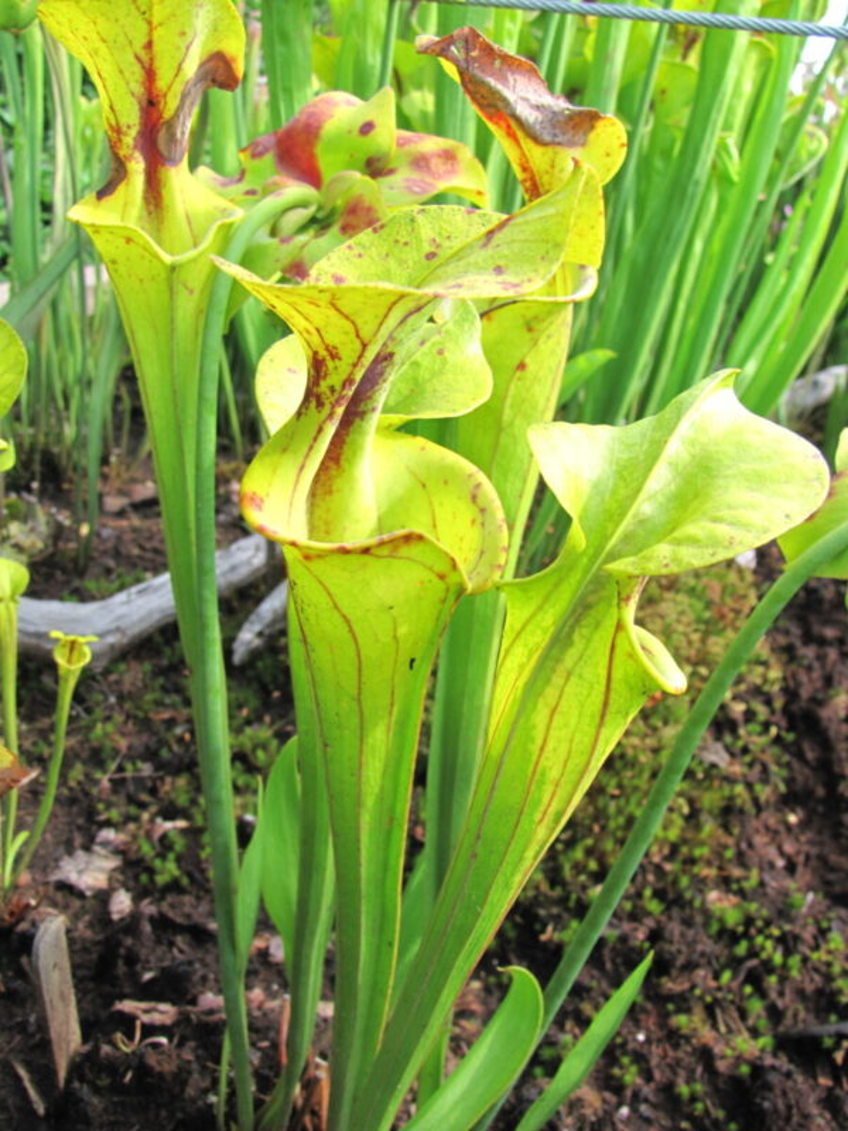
Q: How far should the jaws open to grab the weathered log seen at (132, 605) (mm)? Roughly is fine.
A: 35 mm.
Q: So which is further, the green strap leaf seen at (281, 843) or the weathered log seen at (132, 605)?
A: The weathered log.
Q: How much distance lies between the green strap leaf seen at (281, 843) and the weathered log seen at (132, 605), point to point (mm)? Roughly is fine.
A: 385 mm.
